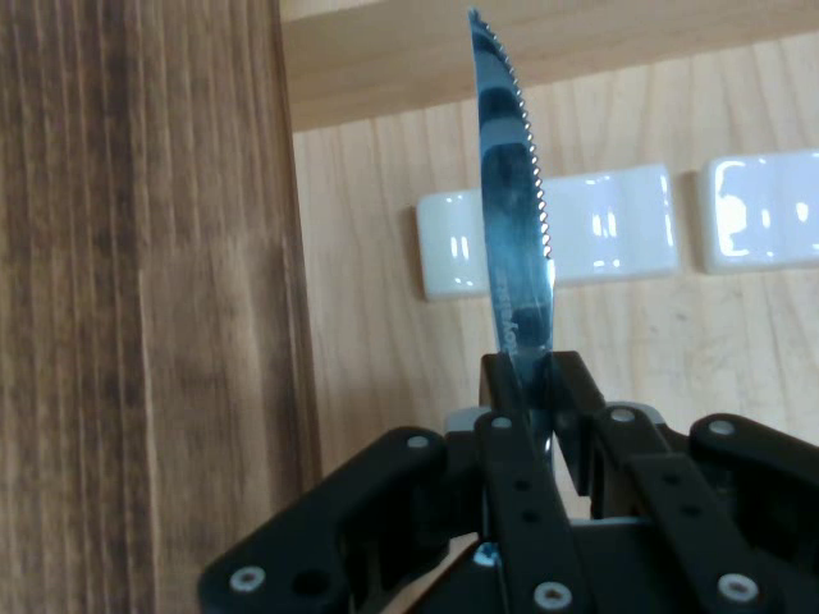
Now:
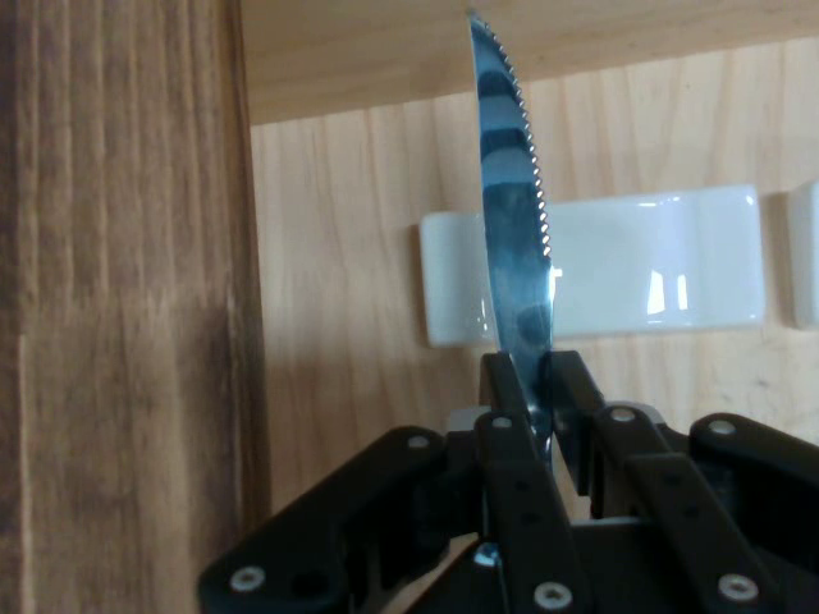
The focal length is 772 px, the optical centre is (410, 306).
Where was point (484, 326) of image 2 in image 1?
[470, 283]
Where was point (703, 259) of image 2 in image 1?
[630, 221]
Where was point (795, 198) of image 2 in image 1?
[701, 174]
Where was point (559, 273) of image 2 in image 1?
hidden
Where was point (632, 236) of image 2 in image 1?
[577, 206]
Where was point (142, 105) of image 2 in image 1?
[219, 110]
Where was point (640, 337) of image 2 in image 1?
[588, 285]
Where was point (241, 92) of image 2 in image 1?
[286, 101]
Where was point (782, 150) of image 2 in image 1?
[693, 139]
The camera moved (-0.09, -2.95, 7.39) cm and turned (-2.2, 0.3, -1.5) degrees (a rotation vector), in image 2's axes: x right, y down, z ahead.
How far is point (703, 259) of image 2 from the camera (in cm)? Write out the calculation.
Same point in image 1: (630, 221)
Lens distortion: small
With the camera's turn undone = (630, 221) rotated by (2.2, -0.3, 1.5) degrees = (629, 197)
Disparity in x = 629 - 703 = -74 px
Pixels from centre = 629 - 410 = 219 px
Depth = (focal length × move right - pixels from centre × move ahead) / disparity = (772 × (-0.09) - 219 × 7.39) / (-74) = (-69.48 - 1618.41) / (-74) = -1687.89 / (-74) = 22.8 cm
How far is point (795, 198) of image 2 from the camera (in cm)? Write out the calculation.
Same point in image 1: (701, 174)
Lens distortion: small
With the camera's turn undone = (701, 174) rotated by (2.2, -0.3, 1.5) degrees = (702, 151)
Disparity in x = 702 - 795 = -93 px
Pixels from centre = 702 - 410 = 292 px
Depth = (focal length × move right - pixels from centre × move ahead) / disparity = (772 × (-0.09) - 292 × 7.39) / (-93) = (-69.48 - 2157.88) / (-93) = -2227.36 / (-93) = 24.0 cm
